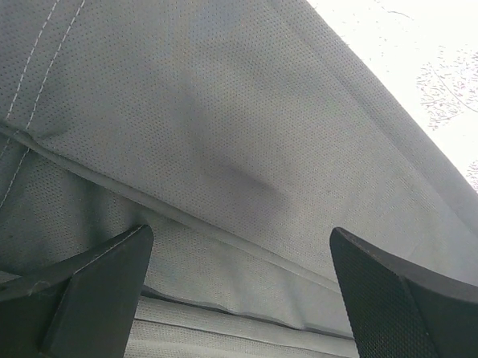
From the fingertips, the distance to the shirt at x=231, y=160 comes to 3.5 centimetres.
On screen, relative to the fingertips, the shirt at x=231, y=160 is higher.
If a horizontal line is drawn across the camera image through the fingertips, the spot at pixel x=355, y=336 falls below it.
